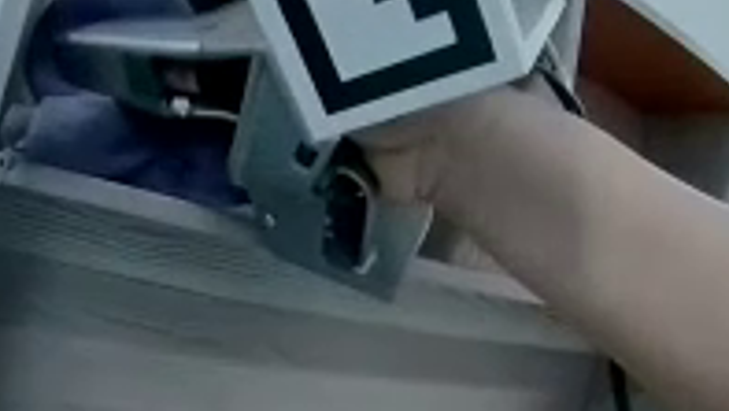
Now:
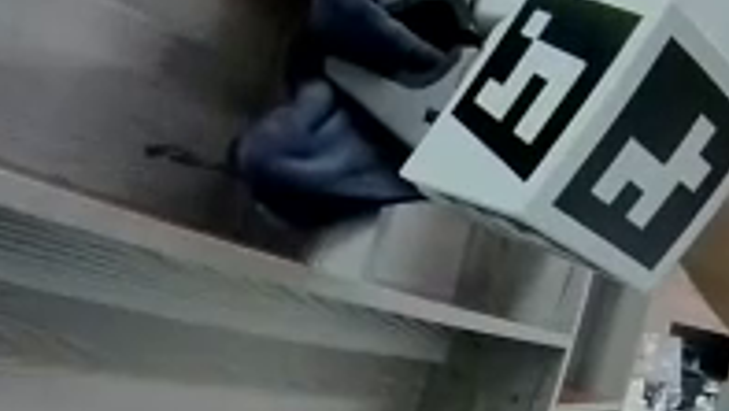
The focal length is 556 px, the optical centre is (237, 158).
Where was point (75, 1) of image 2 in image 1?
hidden
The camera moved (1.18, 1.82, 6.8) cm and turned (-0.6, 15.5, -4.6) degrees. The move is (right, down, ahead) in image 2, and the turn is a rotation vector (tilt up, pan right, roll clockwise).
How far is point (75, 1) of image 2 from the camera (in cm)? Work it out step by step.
In image 1: hidden, so can't triangulate
Estimated depth ≈ 32.0 cm
